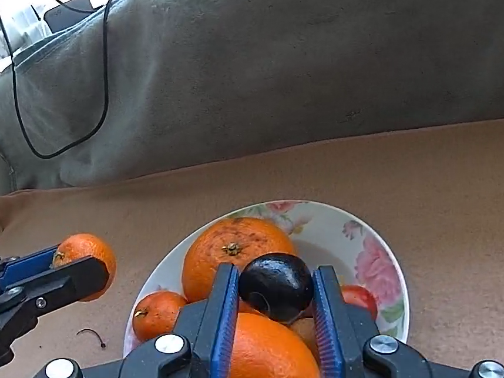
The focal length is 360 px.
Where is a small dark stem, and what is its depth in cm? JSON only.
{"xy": [102, 344], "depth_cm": 25.3}
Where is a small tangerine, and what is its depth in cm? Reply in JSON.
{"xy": [158, 313], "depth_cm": 19.8}
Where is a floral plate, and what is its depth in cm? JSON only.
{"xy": [378, 258], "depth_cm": 19.9}
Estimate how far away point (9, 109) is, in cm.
38.4
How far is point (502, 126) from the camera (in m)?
0.253
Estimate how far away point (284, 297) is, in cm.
11.2
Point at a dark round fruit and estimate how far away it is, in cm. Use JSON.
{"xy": [276, 287], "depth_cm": 11.3}
